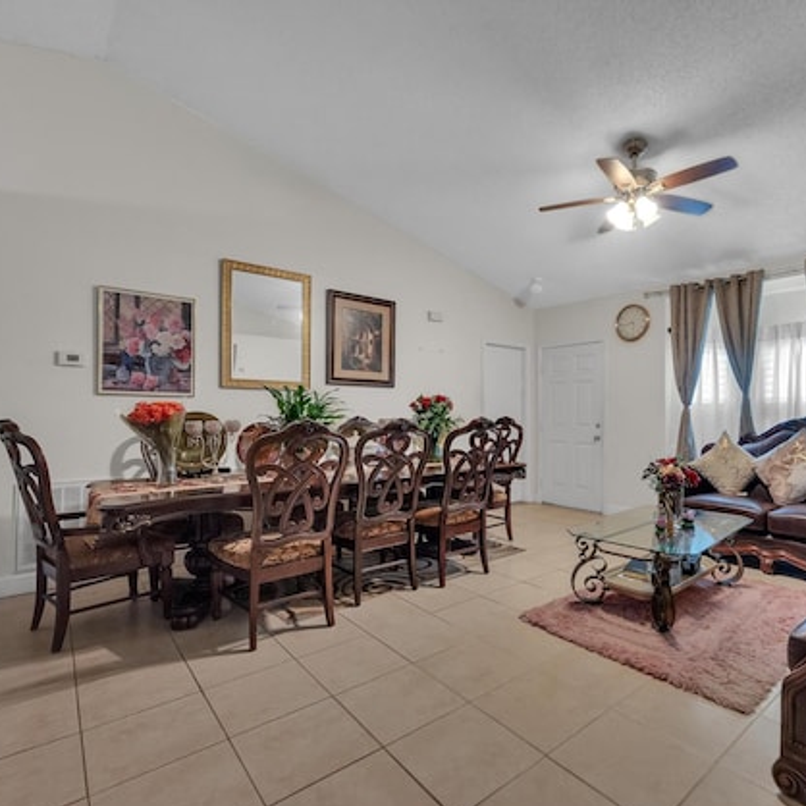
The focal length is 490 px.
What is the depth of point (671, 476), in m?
2.868
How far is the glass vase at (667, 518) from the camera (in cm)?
288.5
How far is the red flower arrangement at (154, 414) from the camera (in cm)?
252.3
